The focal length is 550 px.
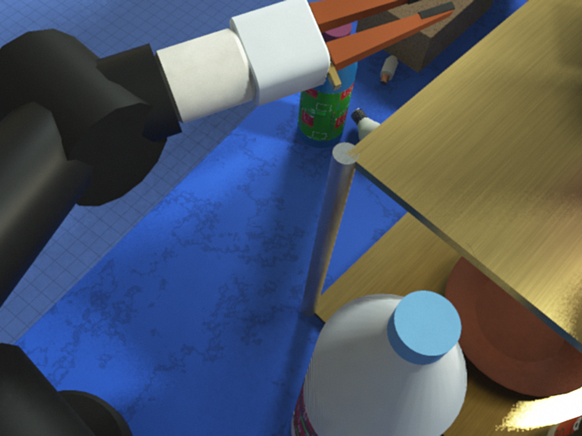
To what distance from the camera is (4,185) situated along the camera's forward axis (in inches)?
12.80

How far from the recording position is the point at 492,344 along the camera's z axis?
0.552 m

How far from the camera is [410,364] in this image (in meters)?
0.253

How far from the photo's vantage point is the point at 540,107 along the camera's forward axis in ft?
1.171

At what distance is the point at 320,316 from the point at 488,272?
28.0cm

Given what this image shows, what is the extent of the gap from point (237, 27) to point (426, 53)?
0.380 metres

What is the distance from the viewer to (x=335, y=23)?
1.450 ft

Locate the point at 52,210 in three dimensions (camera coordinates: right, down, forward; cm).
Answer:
(-15.1, -0.5, 34.8)

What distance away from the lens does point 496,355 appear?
54.4 cm

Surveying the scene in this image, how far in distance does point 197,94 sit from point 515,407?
1.356 ft

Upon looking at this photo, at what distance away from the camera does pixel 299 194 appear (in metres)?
0.639

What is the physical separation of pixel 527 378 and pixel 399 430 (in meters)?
0.303

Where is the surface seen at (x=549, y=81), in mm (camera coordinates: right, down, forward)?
(174, -92, 369)

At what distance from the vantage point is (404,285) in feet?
1.911

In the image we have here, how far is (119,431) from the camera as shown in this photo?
0.472 meters

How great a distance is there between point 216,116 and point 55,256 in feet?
1.921

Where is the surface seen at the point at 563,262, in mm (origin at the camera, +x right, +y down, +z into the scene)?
(150, 25, 303)
